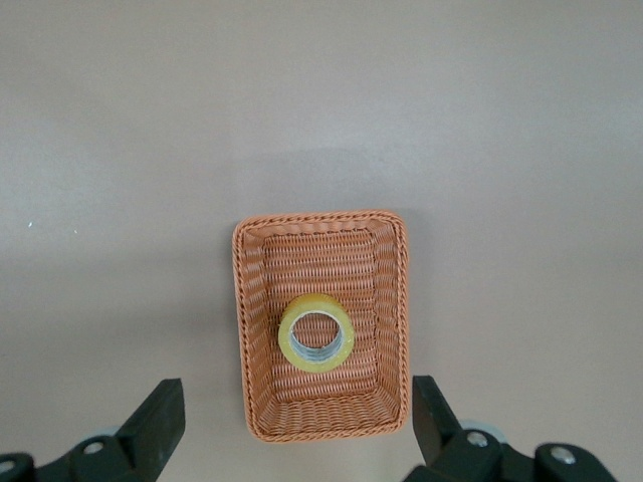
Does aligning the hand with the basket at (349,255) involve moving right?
yes
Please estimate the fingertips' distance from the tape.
Roughly 43.4 centimetres.
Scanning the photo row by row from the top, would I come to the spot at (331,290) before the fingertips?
Yes.
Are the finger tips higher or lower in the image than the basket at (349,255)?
The finger tips are lower in the image.
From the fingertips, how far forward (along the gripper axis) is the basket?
I'd say 43.9 centimetres.
